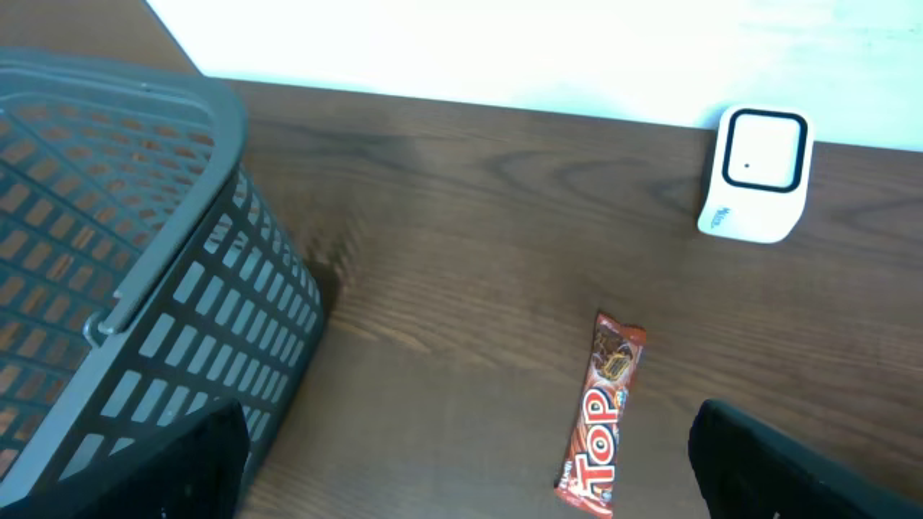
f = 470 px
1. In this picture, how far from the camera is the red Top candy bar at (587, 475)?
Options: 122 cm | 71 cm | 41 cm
41 cm
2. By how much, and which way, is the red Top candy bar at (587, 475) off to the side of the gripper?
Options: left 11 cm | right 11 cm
right 11 cm
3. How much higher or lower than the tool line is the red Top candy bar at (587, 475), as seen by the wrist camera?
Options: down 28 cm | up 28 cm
down 28 cm
